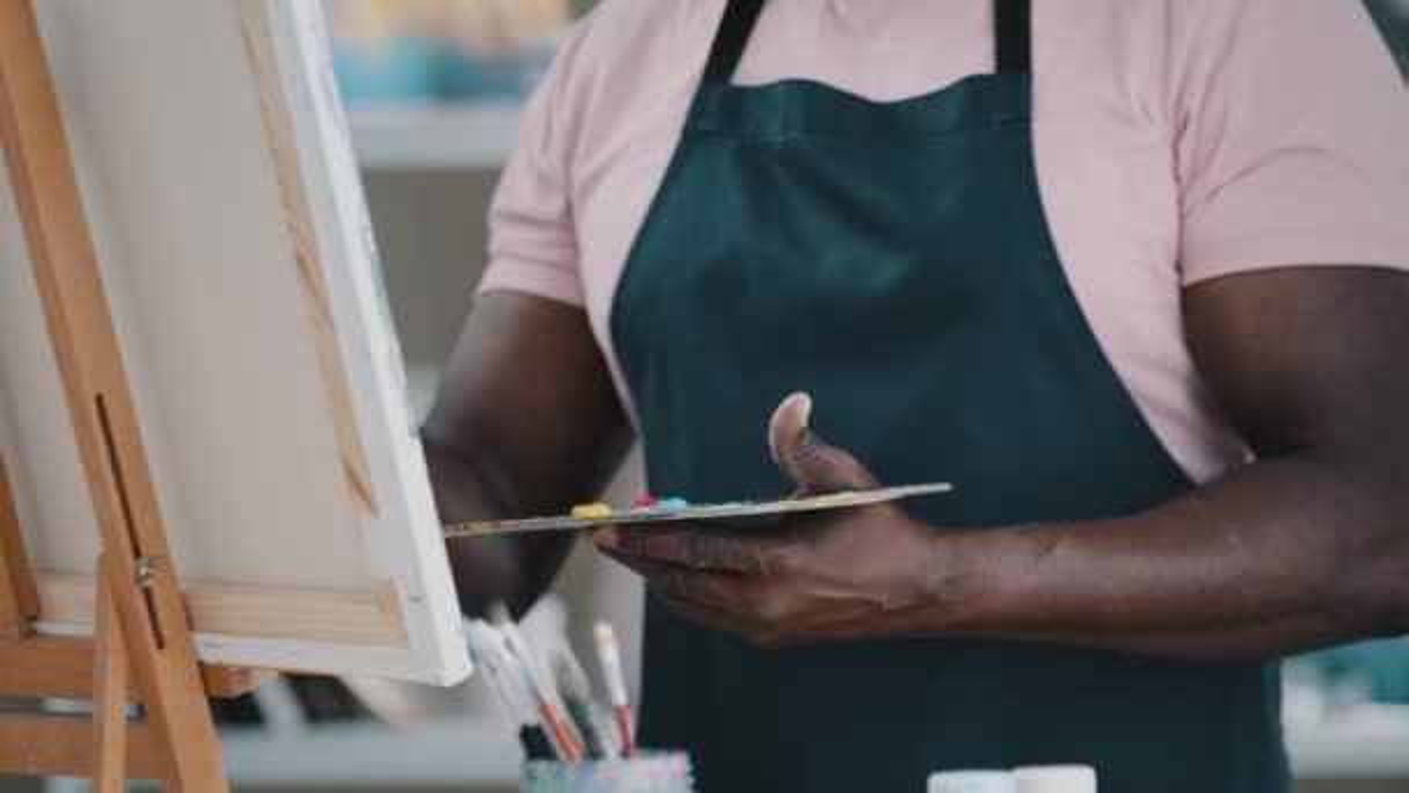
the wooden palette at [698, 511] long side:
27.0 centimetres
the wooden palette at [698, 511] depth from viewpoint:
179.5 centimetres
